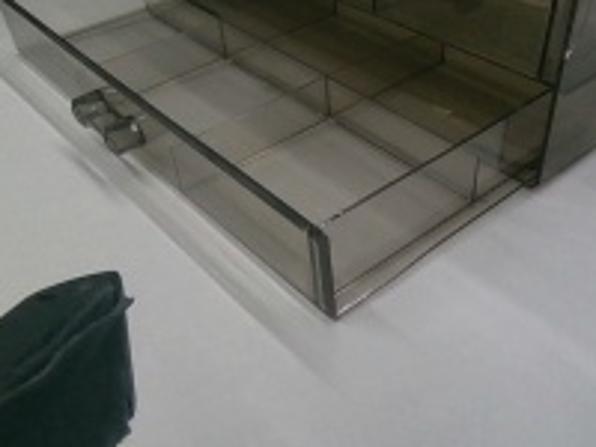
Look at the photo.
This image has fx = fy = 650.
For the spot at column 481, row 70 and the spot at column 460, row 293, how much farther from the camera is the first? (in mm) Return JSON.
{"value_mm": 32}
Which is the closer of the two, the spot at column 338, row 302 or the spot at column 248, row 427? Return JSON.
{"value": "spot at column 248, row 427"}
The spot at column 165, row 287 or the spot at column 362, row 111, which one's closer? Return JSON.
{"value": "spot at column 165, row 287"}
